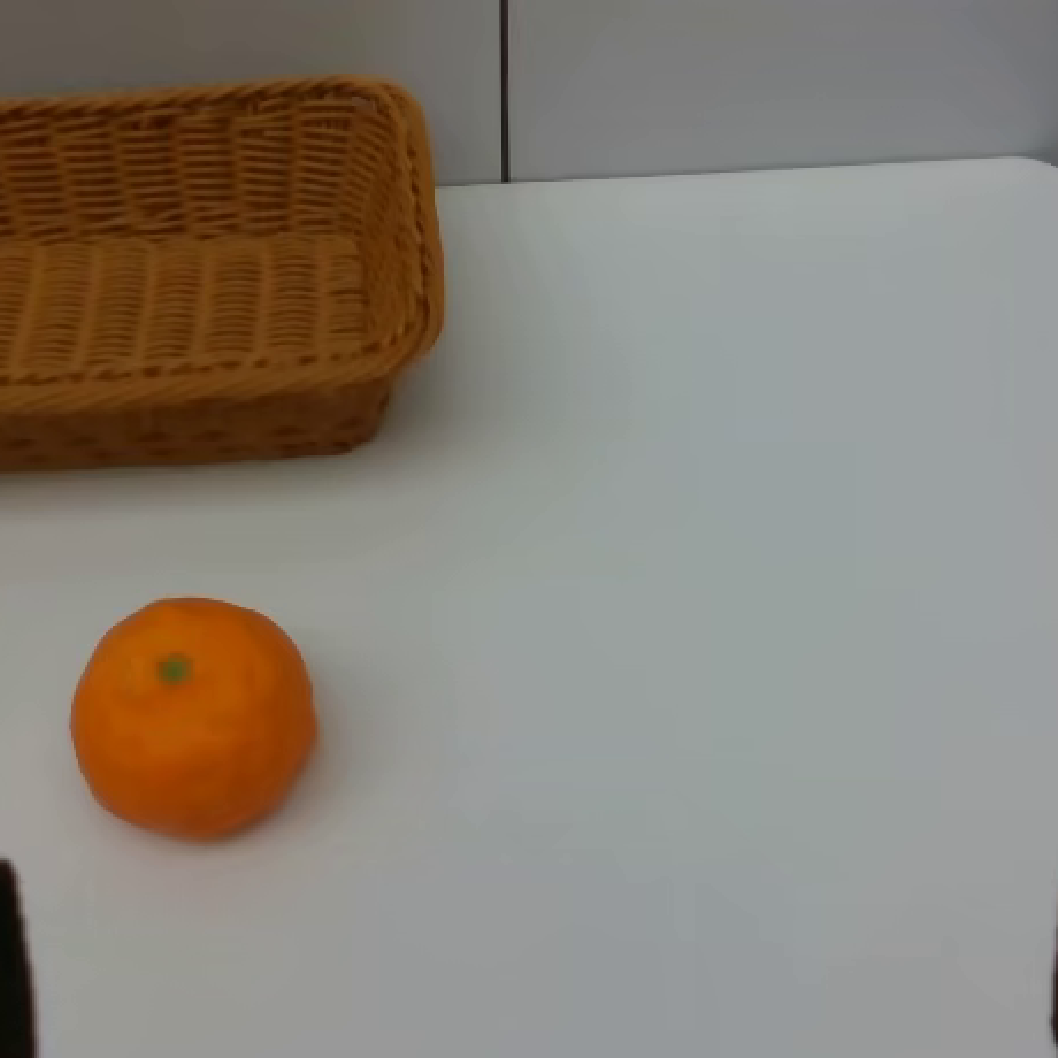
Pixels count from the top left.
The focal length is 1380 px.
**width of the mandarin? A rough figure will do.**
Approximately 7 centimeters.

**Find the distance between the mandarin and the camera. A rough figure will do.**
Approximately 41 centimeters.

